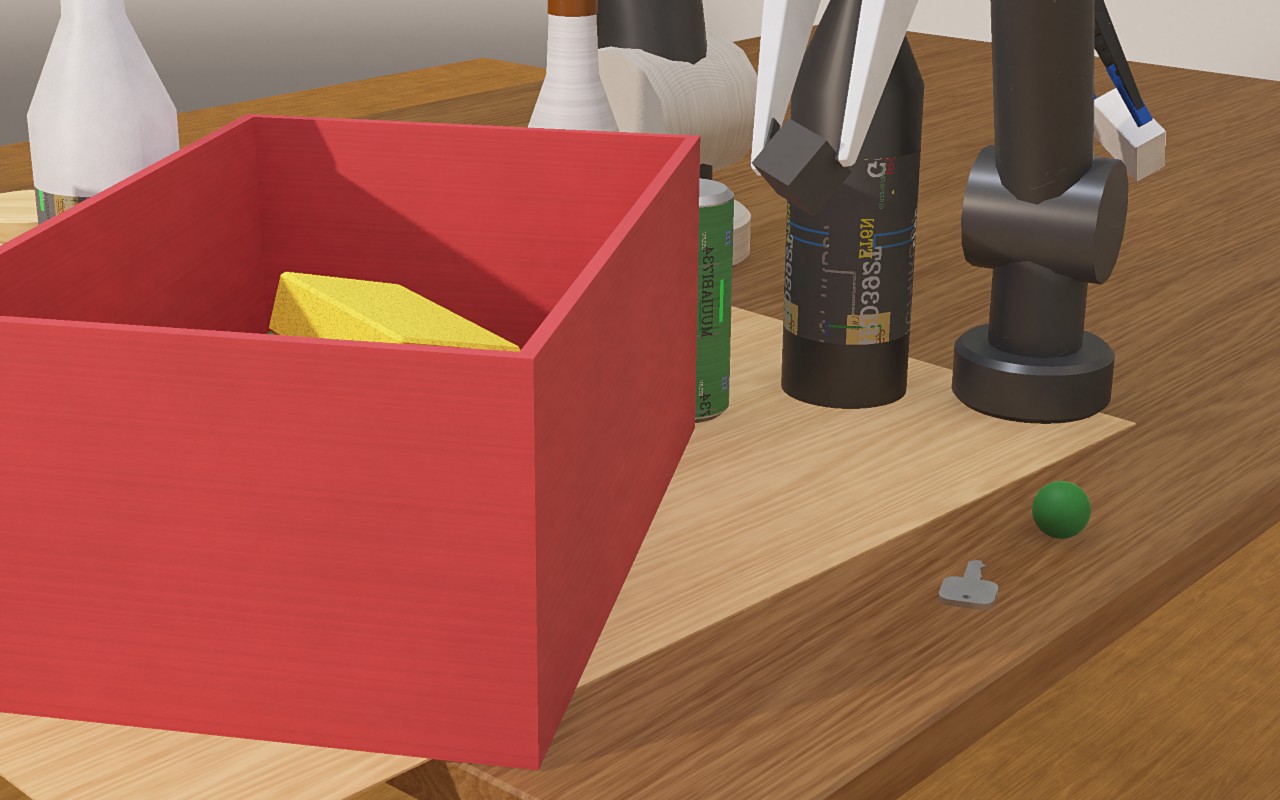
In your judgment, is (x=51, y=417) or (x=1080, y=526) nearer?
(x=51, y=417)

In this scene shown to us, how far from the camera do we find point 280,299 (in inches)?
36.95

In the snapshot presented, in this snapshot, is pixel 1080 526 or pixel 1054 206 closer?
pixel 1080 526

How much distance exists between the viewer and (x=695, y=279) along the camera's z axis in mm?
1061

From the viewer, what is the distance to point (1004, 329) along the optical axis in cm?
111.8

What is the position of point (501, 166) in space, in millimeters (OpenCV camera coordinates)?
(-77, -129, 1061)

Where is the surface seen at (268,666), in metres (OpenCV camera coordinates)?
(-0.147, 0.105, 0.757)

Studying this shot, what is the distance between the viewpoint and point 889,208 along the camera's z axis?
3.587 ft

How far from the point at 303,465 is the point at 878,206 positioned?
0.47 m

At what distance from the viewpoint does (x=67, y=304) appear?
0.88 metres

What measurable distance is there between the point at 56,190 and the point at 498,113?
963 mm

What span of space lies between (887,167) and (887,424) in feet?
0.48

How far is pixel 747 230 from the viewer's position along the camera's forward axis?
4.647ft

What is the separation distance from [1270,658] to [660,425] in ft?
6.65

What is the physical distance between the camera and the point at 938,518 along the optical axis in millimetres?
984

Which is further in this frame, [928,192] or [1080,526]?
[928,192]

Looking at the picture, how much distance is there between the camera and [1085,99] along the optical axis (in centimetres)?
104.8
